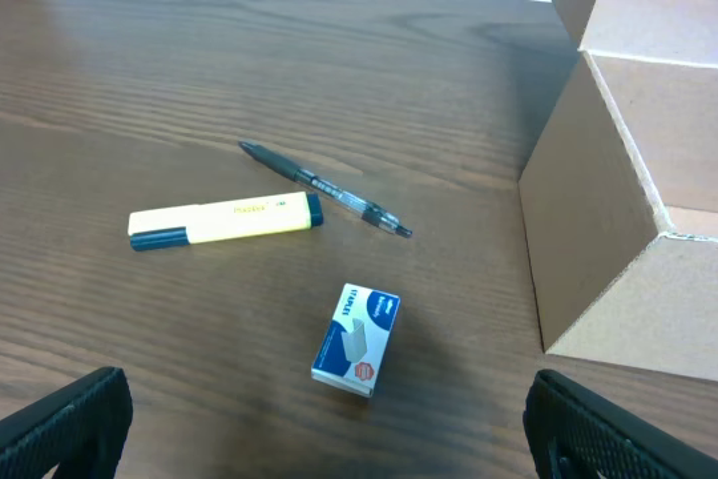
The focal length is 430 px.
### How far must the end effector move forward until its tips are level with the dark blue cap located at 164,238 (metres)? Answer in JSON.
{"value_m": 0.160}

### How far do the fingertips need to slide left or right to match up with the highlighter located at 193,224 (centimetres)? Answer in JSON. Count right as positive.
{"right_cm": -7.8}

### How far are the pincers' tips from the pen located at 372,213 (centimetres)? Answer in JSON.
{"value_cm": 19.3}

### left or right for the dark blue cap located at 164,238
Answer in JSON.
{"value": "left"}

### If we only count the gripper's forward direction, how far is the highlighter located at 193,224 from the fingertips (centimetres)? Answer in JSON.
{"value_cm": 16.6}

